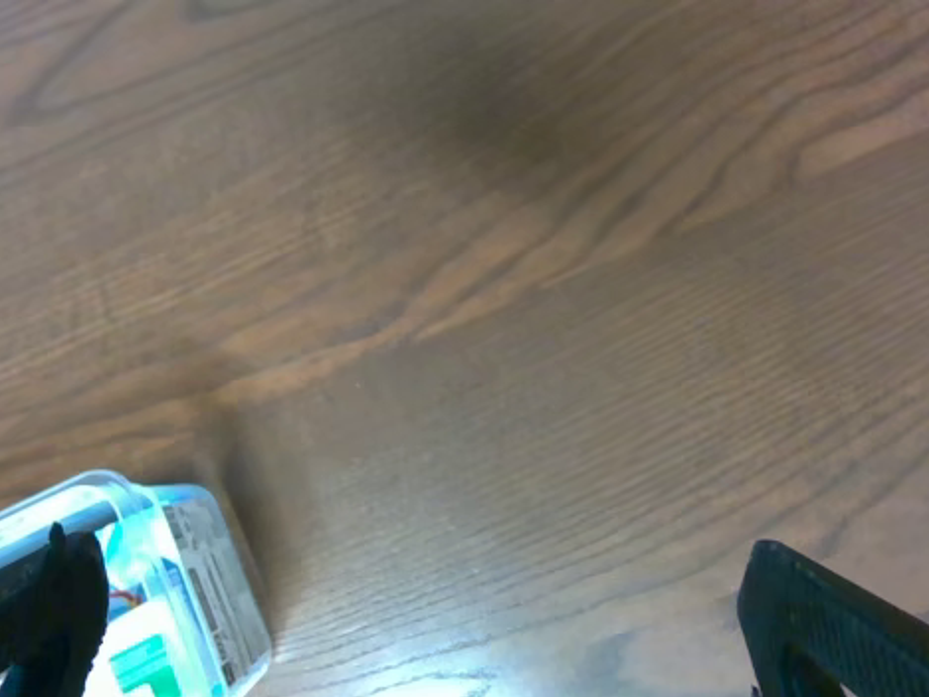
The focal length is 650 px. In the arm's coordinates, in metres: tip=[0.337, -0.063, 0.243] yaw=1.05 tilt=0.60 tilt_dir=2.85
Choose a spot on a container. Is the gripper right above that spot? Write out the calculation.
Container: at (183, 652)
Where the gripper would land: (499, 493)
Gap right in the image ~ -0.142 m
Gap up in the image ~ -0.070 m
Image right, in the arm's axes = (cos(yaw), sin(yaw)) = (cos(1.05), sin(1.05)) = (0.498, 0.867)
Image up, in the arm's axes = (-sin(yaw), cos(yaw)) = (-0.867, 0.498)
Move = gap right * image right + gap up * image up = -0.142 * (0.498, 0.867) + (-0.070) * (-0.867, 0.498) = (-0.010, -0.158) m
Goal = tip + move = (0.337, -0.063) + (-0.010, -0.158) = (0.327, -0.221) m
Distance to move = sqrt((-0.010)**2 + (-0.158)**2) = 0.158 m
Lined up (within 0.02 m)? 0.158 >= 0.02, so no
